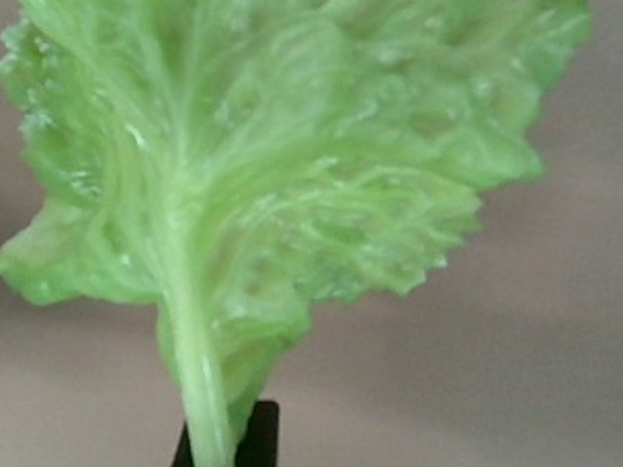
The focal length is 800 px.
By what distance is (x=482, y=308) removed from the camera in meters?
0.21

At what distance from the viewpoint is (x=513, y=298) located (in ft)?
0.70

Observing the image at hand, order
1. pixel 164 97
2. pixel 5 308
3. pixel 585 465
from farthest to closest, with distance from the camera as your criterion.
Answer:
1. pixel 585 465
2. pixel 5 308
3. pixel 164 97

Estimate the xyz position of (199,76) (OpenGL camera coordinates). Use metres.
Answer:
(-0.020, 0.028, -0.141)

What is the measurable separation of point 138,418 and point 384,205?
115 millimetres

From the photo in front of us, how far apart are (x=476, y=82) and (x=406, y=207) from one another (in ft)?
0.09

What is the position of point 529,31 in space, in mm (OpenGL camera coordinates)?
(42, 39, -152)

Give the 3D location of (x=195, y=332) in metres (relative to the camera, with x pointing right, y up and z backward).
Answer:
(-0.021, -0.017, -0.143)

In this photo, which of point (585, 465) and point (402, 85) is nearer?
point (402, 85)

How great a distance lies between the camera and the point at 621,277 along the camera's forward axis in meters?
0.21

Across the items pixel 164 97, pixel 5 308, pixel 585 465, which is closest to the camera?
pixel 164 97

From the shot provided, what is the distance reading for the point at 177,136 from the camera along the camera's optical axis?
14.4cm

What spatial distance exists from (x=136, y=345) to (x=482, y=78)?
4.84 inches

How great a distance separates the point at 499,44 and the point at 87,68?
78 millimetres

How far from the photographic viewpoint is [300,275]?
0.519ft

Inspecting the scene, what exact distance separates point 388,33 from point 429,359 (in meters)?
0.11

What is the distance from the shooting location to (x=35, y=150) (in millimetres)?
154

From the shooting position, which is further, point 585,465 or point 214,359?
point 585,465

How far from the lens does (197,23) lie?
138 millimetres

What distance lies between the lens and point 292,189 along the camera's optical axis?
0.15m

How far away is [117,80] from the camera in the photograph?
14.0 cm

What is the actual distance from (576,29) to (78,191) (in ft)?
0.34
